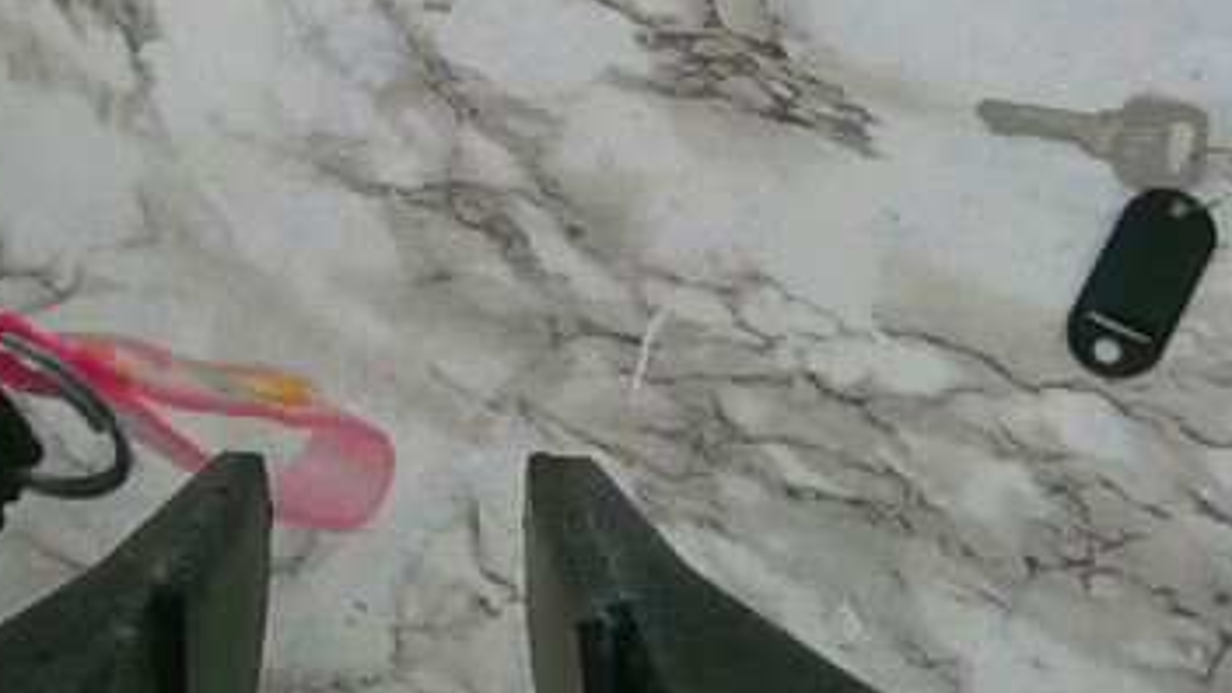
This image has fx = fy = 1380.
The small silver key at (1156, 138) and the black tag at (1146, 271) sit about 3.5 centimetres from each other.
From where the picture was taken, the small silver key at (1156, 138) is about 33.1 centimetres away.
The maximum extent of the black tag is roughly 4.8 centimetres.
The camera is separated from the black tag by 32.0 centimetres.
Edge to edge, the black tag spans 2.1 centimetres.
